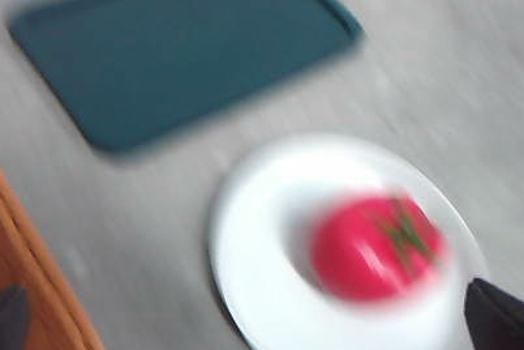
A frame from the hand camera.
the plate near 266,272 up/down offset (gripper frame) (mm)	down by 138
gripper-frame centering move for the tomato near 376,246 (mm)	right by 75; down by 104
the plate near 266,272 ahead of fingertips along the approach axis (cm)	23.4
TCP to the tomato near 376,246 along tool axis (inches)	8.2
